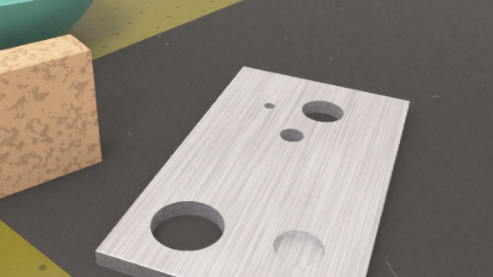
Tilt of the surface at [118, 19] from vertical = 90°
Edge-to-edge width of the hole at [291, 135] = 0.013m
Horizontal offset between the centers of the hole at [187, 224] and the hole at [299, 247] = 0.050m
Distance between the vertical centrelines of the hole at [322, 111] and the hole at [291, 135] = 0.034m
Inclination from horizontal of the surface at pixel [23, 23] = 65°
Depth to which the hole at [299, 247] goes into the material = 0.004m
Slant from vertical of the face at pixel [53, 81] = 0°
